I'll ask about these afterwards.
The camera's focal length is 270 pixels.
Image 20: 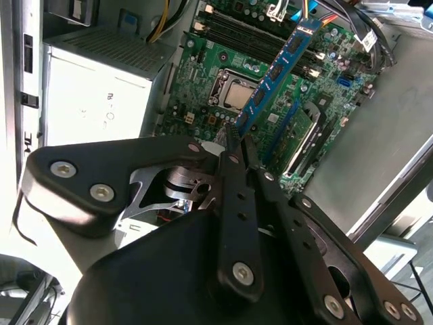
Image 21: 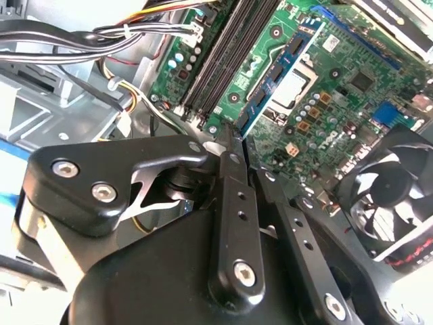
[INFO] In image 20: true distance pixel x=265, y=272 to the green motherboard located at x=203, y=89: 305 mm.
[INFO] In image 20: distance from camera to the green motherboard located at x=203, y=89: 354 mm.
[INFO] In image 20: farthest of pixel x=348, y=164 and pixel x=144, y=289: Pixel x=348, y=164.
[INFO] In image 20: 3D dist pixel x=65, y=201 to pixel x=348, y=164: 354 mm.
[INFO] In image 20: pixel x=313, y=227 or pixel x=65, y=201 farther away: Pixel x=313, y=227.
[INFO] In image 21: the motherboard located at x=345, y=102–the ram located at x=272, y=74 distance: 163 mm.
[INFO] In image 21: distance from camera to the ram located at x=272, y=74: 164 mm.
